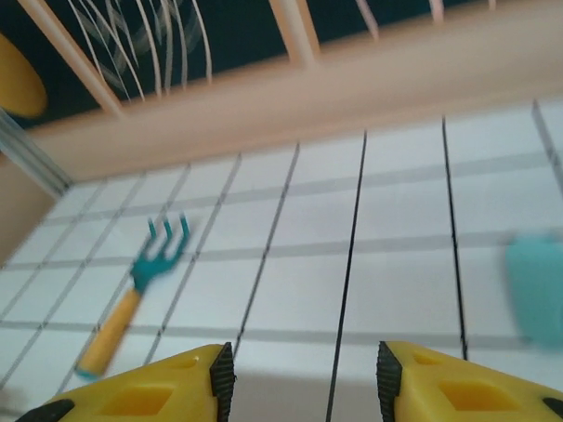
Q: how far is the light blue toy shovel @ (550,283) off the gripper centerline, left or right?
A: right by 18.7 cm
Q: If we only count the gripper's forward direction, how far is the light blue toy shovel @ (550,283) from the fingertips?
A: 15.7 cm
